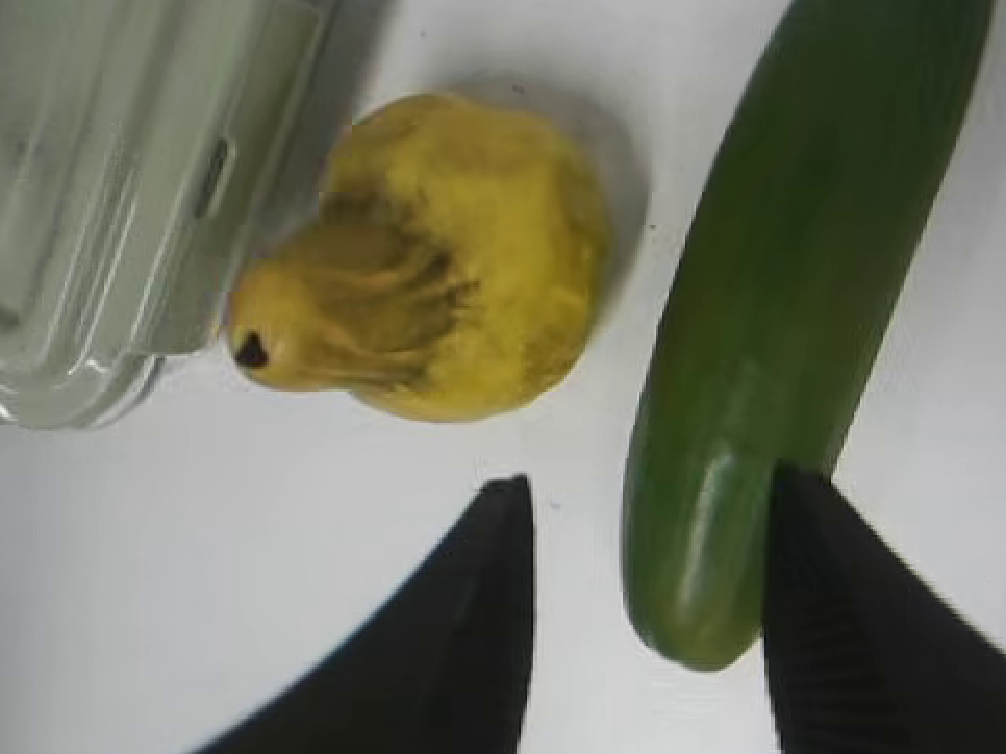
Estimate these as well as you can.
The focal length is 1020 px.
1. Which way, rightward or leftward in the camera's view, must the cucumber be slid to knock into the pear?
(A) leftward (B) rightward
(A)
2. Facing the same way as the lens, would the cucumber be off to your left or right?
(A) right (B) left
(A)
